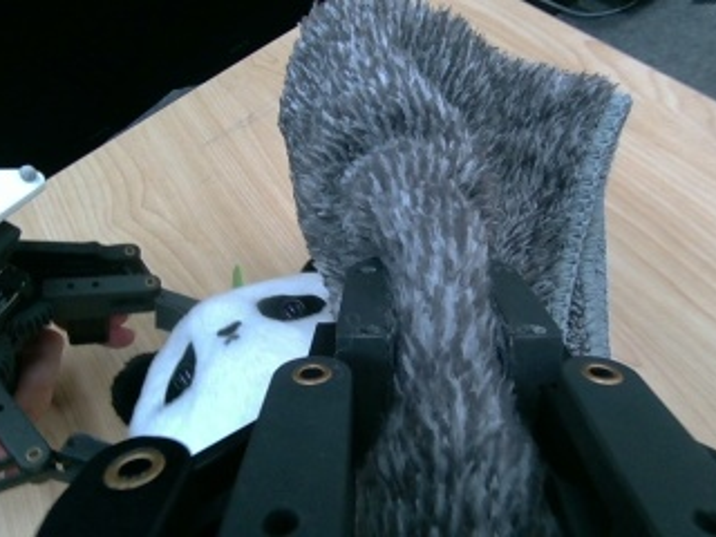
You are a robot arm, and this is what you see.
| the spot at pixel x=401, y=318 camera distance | 8.0 centimetres |
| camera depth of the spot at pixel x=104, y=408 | 30.2 centimetres |
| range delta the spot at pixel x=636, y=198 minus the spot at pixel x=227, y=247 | -4.9 centimetres |
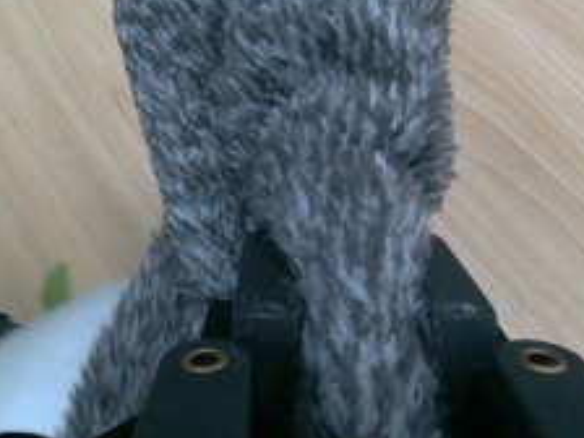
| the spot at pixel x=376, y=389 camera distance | 7.1 centimetres |
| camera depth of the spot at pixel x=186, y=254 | 11.5 centimetres |
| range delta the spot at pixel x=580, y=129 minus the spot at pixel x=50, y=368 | 12.9 centimetres |
